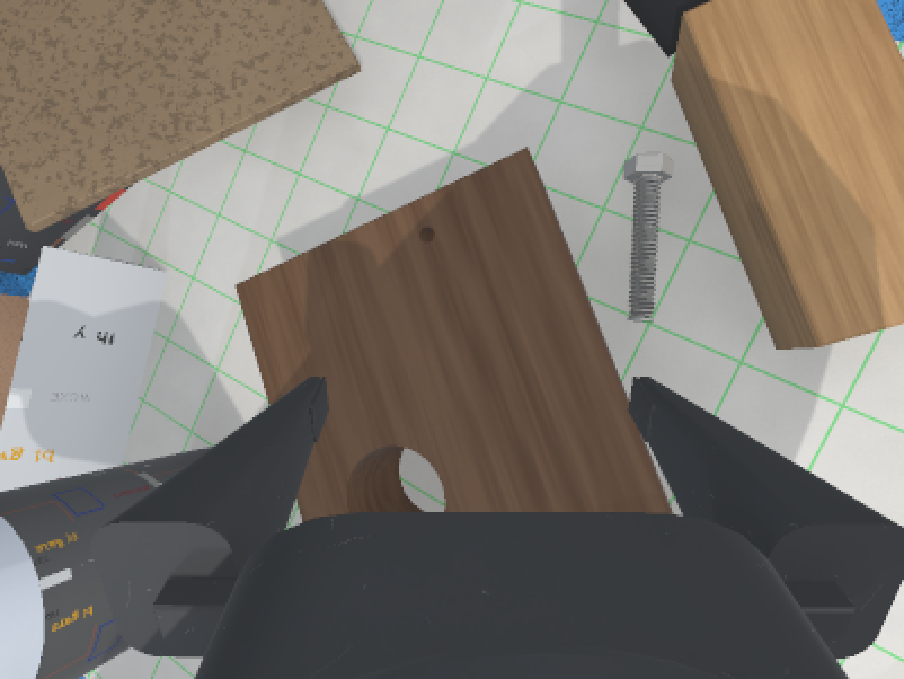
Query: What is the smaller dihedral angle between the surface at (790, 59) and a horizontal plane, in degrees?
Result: 0 degrees.
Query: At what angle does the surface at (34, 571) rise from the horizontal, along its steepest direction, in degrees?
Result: 89 degrees.
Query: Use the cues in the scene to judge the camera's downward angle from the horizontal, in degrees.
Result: 73 degrees.
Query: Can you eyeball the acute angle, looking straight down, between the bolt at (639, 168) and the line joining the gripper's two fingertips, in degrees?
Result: 86 degrees.
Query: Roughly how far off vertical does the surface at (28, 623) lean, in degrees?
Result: 0 degrees.
